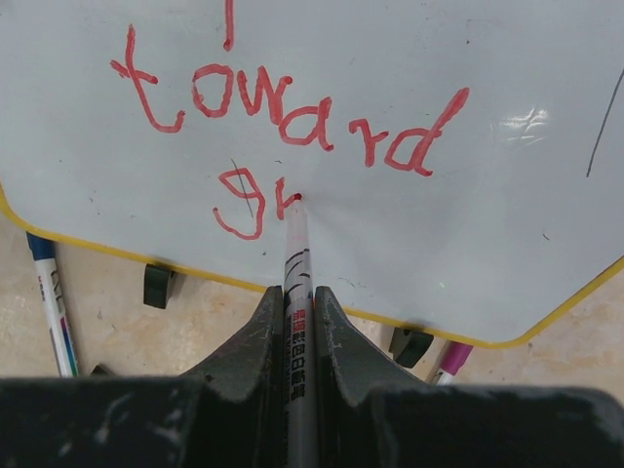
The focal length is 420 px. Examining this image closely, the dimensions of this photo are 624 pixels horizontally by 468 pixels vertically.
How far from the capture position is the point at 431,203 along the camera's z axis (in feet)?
0.596

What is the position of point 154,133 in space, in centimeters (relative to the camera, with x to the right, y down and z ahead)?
(-6.4, -4.1, 17.3)

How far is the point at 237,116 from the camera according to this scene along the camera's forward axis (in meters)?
0.164

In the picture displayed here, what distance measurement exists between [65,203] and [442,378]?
237 millimetres

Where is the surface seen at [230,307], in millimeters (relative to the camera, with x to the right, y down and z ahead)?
(-50, 46, 262)

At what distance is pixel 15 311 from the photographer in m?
0.249

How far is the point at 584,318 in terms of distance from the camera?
0.933 ft

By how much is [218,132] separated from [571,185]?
0.143 m

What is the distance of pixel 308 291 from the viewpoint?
136 mm

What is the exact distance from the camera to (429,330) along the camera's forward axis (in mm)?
244

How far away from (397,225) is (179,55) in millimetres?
113

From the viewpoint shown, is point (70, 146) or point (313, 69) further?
point (70, 146)

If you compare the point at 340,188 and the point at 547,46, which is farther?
the point at 340,188

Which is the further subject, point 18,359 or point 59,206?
point 18,359

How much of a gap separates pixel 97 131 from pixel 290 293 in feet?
0.368

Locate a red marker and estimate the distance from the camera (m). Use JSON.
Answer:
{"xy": [296, 249], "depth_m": 0.156}

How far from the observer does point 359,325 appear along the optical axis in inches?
10.55

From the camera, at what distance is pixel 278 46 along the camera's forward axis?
14.4 centimetres
